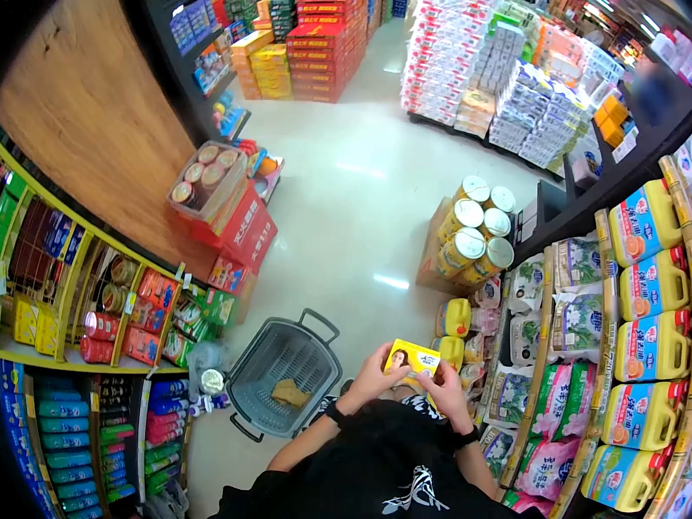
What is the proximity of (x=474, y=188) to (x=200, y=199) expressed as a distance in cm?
117.0

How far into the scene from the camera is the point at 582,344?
518mm

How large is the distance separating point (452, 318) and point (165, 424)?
159.9 cm

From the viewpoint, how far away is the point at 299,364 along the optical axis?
1248 mm

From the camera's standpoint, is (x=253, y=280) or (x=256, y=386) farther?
(x=253, y=280)

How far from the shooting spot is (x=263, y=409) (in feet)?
3.39

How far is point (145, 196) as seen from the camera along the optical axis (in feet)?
2.59

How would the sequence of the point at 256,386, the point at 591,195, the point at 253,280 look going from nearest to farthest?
the point at 591,195, the point at 256,386, the point at 253,280

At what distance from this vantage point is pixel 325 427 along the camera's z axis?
1.347ft

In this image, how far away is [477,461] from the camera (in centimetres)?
34.3

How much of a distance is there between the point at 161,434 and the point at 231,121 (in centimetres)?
159.3

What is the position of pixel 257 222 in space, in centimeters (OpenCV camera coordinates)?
(-46.6, -19.6, 134.1)

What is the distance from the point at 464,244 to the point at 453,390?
71.5 cm

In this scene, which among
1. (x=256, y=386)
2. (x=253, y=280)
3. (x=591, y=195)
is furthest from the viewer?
(x=253, y=280)

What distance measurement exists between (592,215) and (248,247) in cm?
149.7

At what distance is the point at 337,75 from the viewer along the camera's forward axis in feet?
5.79

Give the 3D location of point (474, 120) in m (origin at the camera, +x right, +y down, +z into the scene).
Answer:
(0.923, -1.034, 1.594)

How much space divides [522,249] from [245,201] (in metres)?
1.26

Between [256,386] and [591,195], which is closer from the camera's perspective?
[591,195]

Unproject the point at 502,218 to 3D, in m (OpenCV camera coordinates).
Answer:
(0.713, -0.191, 1.061)

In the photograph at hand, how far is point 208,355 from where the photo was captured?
4.056 ft

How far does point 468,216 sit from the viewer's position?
1.05 m
